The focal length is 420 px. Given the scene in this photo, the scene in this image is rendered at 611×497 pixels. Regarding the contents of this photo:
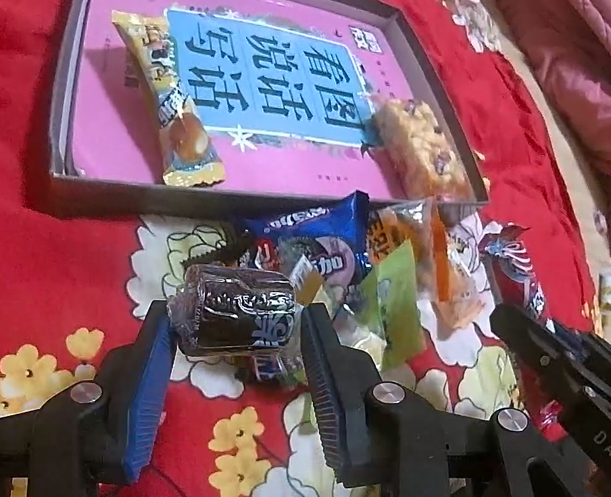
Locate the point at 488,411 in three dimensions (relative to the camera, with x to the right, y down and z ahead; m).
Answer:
(0.134, 0.118, 0.265)

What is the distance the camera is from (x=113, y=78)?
0.22 meters

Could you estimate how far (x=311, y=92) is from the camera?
29.7 centimetres

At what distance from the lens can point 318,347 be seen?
0.338 feet

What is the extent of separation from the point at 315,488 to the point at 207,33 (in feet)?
0.99

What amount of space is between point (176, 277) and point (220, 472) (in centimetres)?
9.8

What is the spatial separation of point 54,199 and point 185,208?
0.07 meters

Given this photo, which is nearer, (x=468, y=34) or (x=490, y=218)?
(x=490, y=218)

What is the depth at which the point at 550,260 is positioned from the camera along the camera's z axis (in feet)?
1.29

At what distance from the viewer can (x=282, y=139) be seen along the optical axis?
26.3 centimetres

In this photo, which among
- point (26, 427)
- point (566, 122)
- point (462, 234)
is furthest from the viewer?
point (566, 122)

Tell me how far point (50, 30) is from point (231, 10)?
0.15 metres

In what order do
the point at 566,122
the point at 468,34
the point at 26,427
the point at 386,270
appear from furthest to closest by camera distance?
the point at 566,122, the point at 468,34, the point at 386,270, the point at 26,427

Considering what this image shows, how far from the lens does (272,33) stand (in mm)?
302

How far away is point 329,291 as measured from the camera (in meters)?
0.20

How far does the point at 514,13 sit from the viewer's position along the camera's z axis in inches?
26.30

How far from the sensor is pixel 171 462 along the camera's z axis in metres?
0.16

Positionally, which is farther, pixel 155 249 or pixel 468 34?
pixel 468 34

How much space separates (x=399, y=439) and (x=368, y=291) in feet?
0.47

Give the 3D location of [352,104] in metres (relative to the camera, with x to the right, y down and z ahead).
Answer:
(0.039, -0.112, 0.315)

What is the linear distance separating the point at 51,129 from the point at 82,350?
102 mm

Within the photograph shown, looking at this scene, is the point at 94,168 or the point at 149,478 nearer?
the point at 149,478

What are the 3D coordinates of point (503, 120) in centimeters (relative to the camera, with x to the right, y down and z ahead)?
(24.6, -14.7, 44.9)
